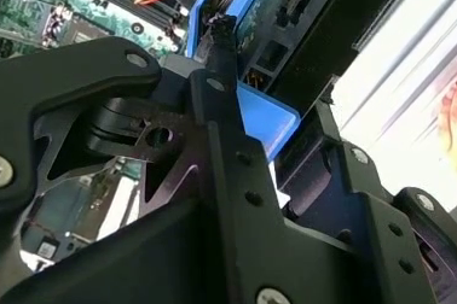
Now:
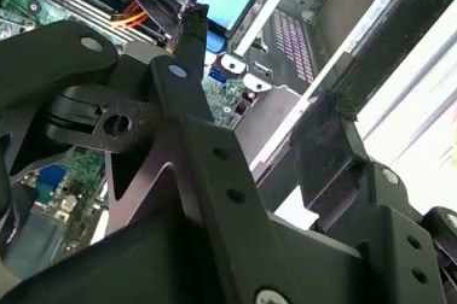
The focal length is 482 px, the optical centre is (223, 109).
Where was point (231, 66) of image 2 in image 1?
hidden
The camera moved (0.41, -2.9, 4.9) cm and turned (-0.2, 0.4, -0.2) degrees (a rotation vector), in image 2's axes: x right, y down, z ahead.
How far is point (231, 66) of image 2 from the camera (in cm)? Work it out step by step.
Match in image 1: hidden, so can't triangulate
Depth by eye ≈ 25.0 cm
